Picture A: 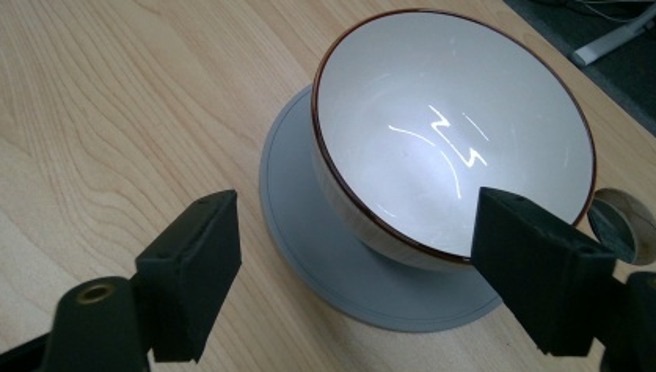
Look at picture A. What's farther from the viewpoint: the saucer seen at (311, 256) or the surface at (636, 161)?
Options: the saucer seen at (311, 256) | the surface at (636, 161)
the surface at (636, 161)
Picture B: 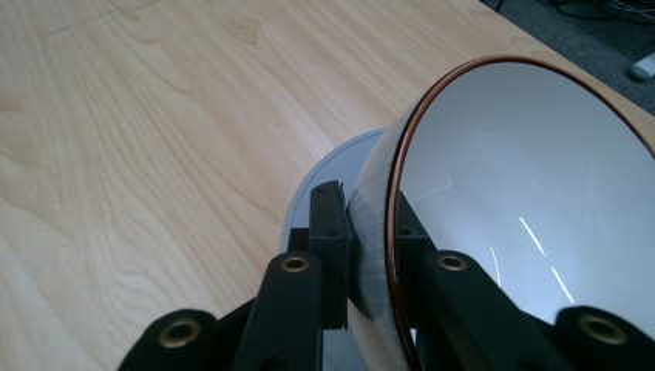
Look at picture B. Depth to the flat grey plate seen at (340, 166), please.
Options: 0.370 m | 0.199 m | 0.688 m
0.199 m
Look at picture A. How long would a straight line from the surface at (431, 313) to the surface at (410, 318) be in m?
0.011 m.
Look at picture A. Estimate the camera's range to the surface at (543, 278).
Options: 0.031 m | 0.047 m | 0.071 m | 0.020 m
0.071 m
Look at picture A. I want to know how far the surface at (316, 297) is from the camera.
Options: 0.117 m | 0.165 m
0.165 m
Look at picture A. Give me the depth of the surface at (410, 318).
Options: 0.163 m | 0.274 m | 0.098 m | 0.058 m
0.163 m
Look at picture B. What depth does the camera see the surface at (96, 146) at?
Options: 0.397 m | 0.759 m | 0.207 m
0.207 m
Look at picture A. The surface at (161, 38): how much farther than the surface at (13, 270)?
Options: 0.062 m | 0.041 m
0.062 m
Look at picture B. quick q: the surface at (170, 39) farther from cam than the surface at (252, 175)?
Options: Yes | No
Yes
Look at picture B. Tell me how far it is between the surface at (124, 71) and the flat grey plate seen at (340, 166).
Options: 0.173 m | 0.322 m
0.173 m
